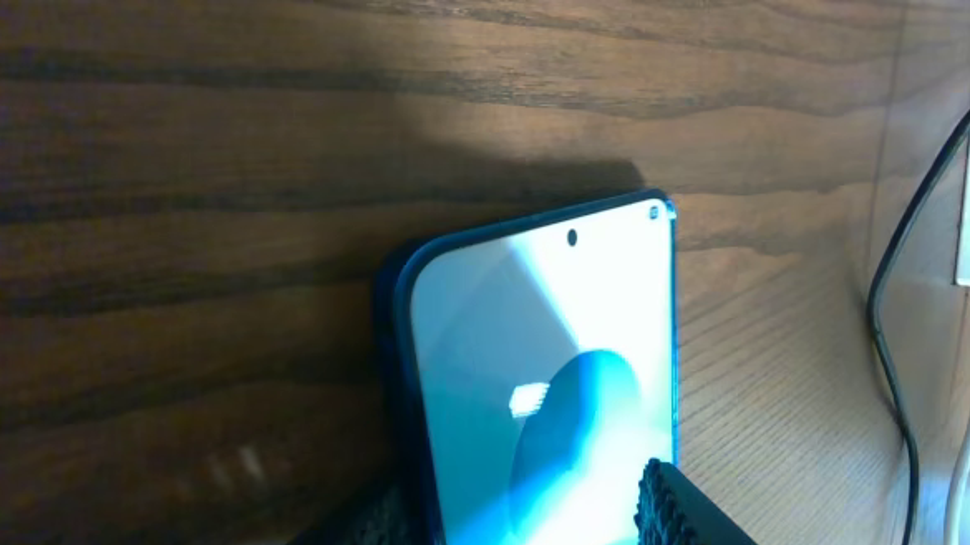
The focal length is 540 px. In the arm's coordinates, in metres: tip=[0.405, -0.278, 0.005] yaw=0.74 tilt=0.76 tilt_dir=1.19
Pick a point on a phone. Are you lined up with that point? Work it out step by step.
Phone: at (523, 303)
Spot straight below the gripper: (524, 489)
Error right in the picture ≈ 0.000 m
Error up in the picture ≈ 0.033 m
Picture right, in the arm's axes = (cos(yaw), sin(yaw)) = (cos(0.74), sin(0.74)) = (0.738, 0.674)
Picture up, in the arm's axes = (-sin(yaw), cos(yaw)) = (-0.674, 0.738)
Move = error right × picture right + error up × picture up = 0.000 × (0.738, 0.674) + 0.033 × (-0.674, 0.738) = (-0.022, 0.024) m
Target = tip + move = (0.405, -0.278) + (-0.022, 0.024) = (0.383, -0.254) m
Length of the move = √((-0.022)² + 0.024²) = 0.033 m
Lined up (within 0.02 m)? 0.033 ≥ 0.02, so no
